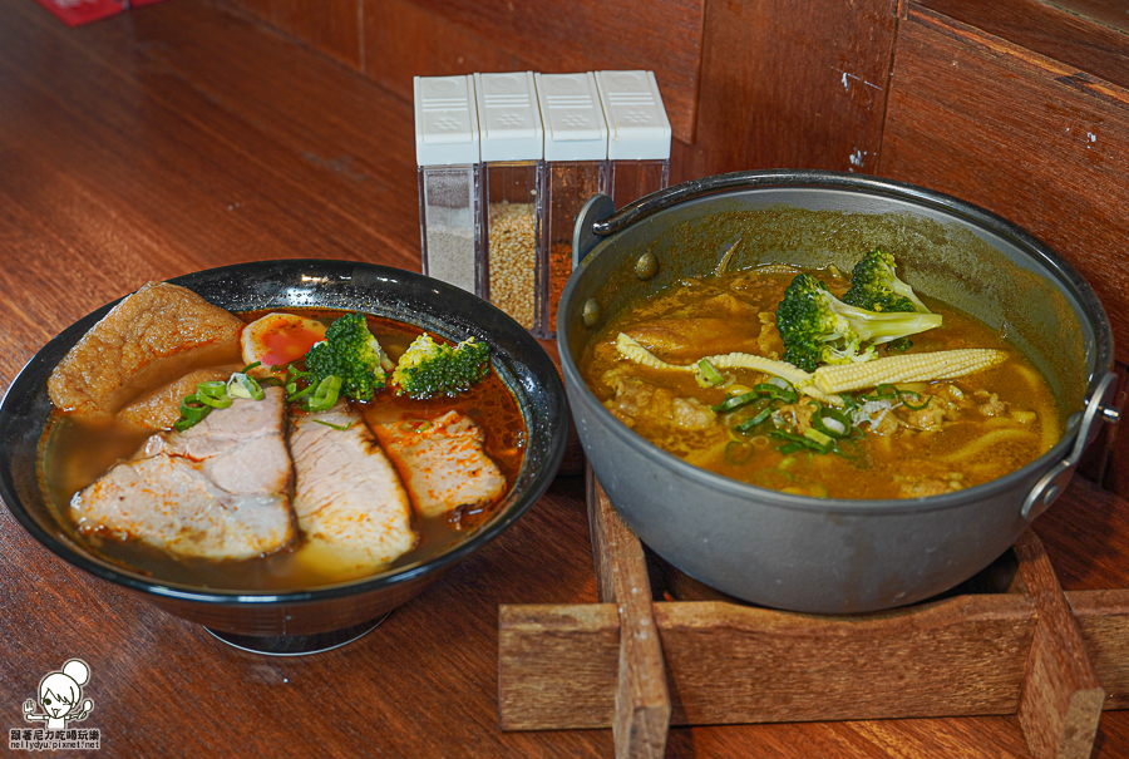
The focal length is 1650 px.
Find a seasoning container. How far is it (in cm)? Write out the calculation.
Position in the image: (568, 172)
Opposite edges: (553, 335), (576, 74)
Apparent span = sqrt((576 - 553)^2 + (335 - 74)^2) = 262 px
Physical span ≈ 11.2 cm
Distance = focal length * physical span / apparent span = 1650 * 11.2 / 262 = 70.5 cm
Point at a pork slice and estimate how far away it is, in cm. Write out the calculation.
Position in the image: (201, 488)
Opposite edges: (78, 523), (289, 461)
Apparent span = sqrt((289 - 78)^2 + (523 - 461)^2) = 220 px
Physical span ≈ 7.4 cm
Distance = focal length * physical span / apparent span = 1650 * 7.4 / 220 = 55.5 cm
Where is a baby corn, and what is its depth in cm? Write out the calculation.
Position in the image: (729, 363)
Opposite edges: (616, 345), (842, 400)
Apparent span = sqrt((842 - 616)^2 + (400 - 345)^2) = 233 px
Physical span ≈ 8.3 cm
Distance = focal length * physical span / apparent span = 1650 * 8.3 / 233 = 58.8 cm
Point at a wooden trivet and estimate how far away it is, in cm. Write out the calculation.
Position in the image: (809, 655)
Opposite edges: (503, 655), (1125, 665)
Apparent span = sqrt((1125 - 503)^2 + (665 - 655)^2) = 622 px
Physical span ≈ 20.4 cm
Distance = focal length * physical span / apparent span = 1650 * 20.4 / 622 = 54.1 cm
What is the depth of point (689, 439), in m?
0.558
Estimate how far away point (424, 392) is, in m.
0.613
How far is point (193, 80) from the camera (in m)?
0.965
